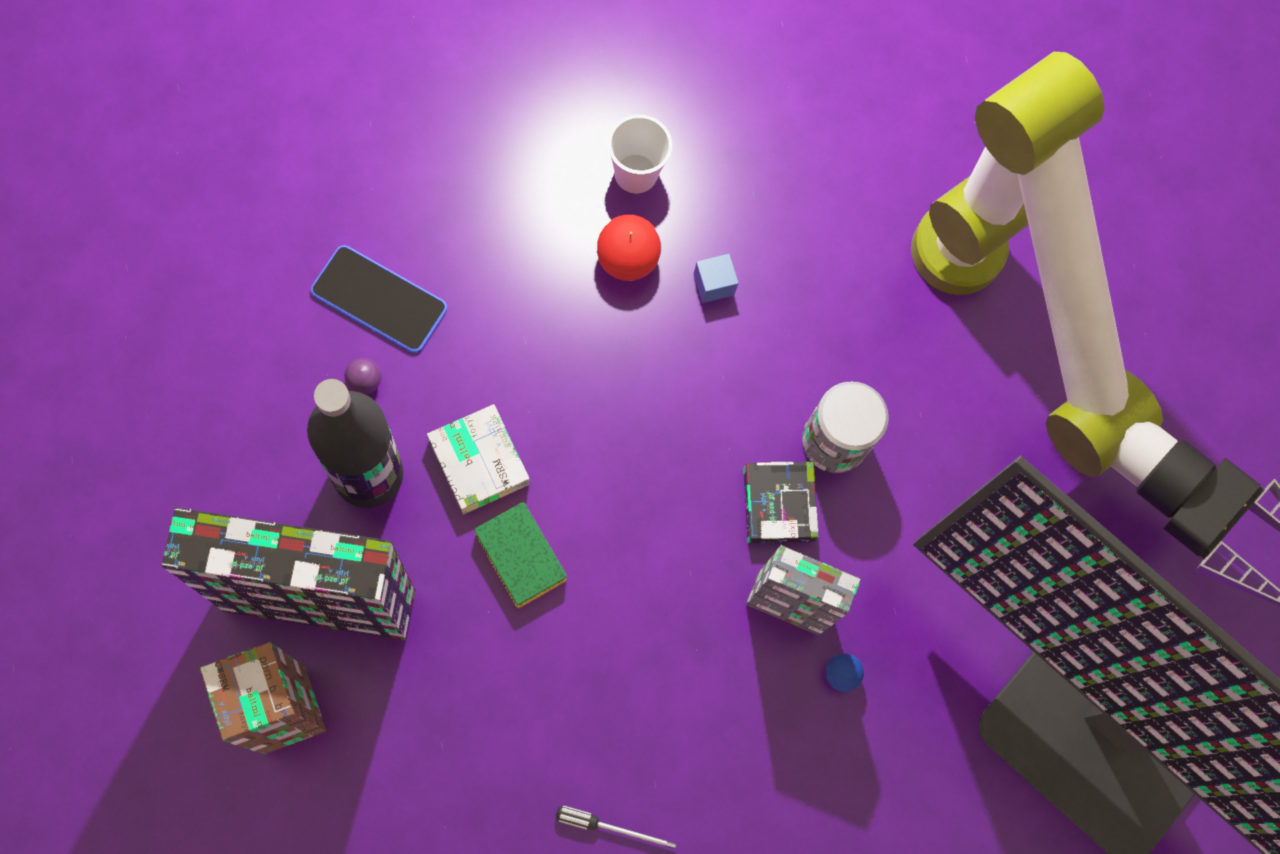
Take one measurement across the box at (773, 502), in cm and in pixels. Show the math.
Real size ≈ 7.6 cm
Endpoints: (745, 504), (815, 500)
Size in pixels = sqrt((815 - 745)^2 + (504 - 500)^2) = 70 px
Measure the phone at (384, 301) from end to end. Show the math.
Real size ≈ 14.1 cm
Endpoints: (324, 267), (433, 329)
Size in pixels = sqrt((433 - 324)^2 + (329 - 267)^2) = 125 px
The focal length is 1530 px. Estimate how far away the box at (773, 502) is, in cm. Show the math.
Distance = focal length * real size / size in pixels = 1530 * 7.6 / 70 = 166.1 cm
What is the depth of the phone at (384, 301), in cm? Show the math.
Distance = focal length * real size / size in pixels = 1530 * 14.1 / 125 = 172.6 cm
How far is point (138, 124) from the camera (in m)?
1.745
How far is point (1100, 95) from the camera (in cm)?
142.4
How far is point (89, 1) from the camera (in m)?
1.782
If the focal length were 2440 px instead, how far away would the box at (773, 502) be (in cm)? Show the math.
Distance = focal length * real size / size in pixels = 2440 * 7.6 / 70 = 264.9 cm
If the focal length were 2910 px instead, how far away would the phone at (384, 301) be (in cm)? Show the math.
Distance = focal length * real size / size in pixels = 2910 * 14.1 / 125 = 328.2 cm
